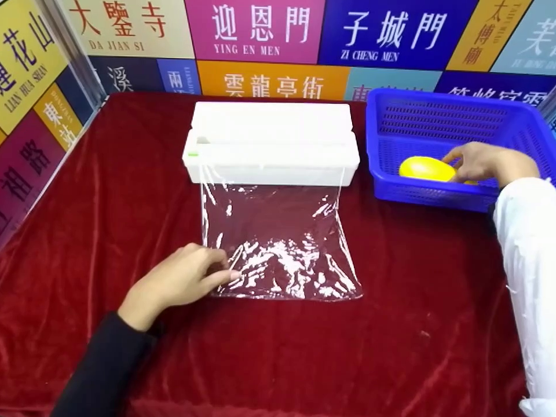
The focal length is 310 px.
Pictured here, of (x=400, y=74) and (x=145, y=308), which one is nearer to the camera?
(x=145, y=308)

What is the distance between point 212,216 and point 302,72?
0.455 meters

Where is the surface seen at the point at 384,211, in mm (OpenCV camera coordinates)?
(213, 7, 615)

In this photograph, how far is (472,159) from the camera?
0.520 meters

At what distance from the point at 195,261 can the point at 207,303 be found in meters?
0.108

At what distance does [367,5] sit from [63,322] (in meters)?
0.825

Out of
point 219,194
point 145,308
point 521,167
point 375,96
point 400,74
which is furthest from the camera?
point 400,74

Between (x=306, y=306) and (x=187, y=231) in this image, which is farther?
(x=187, y=231)

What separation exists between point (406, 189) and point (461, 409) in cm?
34.4

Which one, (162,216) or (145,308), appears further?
(162,216)

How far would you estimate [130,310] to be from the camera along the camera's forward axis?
382 millimetres

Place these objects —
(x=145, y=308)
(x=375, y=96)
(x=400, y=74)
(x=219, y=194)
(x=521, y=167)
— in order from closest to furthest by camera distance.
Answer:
(x=145, y=308)
(x=521, y=167)
(x=219, y=194)
(x=375, y=96)
(x=400, y=74)

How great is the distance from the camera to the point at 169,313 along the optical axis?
48.2 cm

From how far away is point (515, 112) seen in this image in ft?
2.146

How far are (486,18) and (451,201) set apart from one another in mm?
407

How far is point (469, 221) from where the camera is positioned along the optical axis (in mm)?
606

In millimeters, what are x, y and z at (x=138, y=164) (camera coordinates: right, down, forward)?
(-308, -97, 665)

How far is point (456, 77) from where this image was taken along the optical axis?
0.772m

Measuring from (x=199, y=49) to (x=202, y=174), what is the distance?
0.370 m

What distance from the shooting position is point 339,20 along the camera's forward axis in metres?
0.682

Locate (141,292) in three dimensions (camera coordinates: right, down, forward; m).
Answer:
(-0.177, 0.109, 0.390)

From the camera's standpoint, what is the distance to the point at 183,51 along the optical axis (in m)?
0.745

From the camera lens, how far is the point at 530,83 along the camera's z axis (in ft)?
2.573
